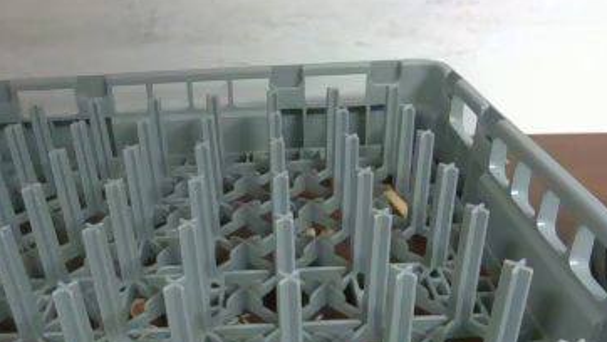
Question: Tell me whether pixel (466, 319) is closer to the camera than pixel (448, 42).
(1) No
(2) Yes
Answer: 2

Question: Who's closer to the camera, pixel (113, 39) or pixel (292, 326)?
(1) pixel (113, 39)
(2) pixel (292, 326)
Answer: 2

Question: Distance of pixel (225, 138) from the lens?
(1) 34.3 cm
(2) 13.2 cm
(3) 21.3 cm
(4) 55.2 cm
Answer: 4

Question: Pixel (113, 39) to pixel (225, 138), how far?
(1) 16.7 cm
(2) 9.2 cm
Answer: 1

